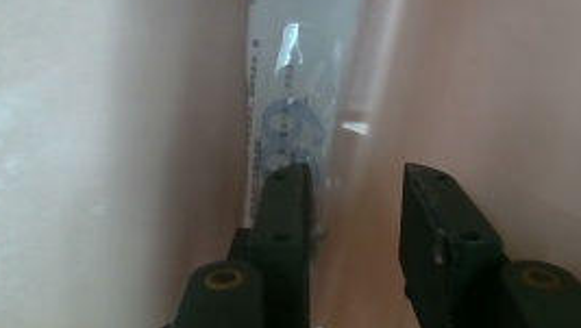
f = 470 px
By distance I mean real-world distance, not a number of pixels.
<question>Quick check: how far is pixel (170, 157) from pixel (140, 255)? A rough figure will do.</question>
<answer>3 centimetres</answer>
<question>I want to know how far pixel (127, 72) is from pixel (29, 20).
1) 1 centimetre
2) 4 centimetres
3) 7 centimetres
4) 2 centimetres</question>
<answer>4</answer>
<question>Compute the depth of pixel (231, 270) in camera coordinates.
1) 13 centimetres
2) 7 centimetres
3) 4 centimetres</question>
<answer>2</answer>
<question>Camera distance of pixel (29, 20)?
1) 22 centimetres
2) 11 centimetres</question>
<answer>2</answer>
